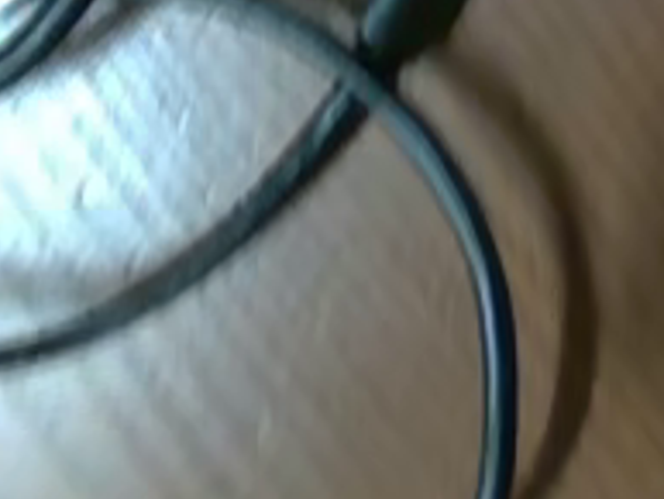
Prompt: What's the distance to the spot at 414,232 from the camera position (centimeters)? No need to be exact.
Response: It's about 16 centimeters away.

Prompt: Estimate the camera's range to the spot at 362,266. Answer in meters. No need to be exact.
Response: It's 0.16 meters away.

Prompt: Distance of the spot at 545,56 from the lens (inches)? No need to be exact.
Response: I'd estimate 6 inches.

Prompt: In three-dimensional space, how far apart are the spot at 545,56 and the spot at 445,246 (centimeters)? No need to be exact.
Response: Roughly 3 centimeters.

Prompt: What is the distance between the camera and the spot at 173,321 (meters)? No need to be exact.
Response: I'd say 0.17 meters.

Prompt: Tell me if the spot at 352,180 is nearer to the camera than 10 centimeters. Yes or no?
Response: No

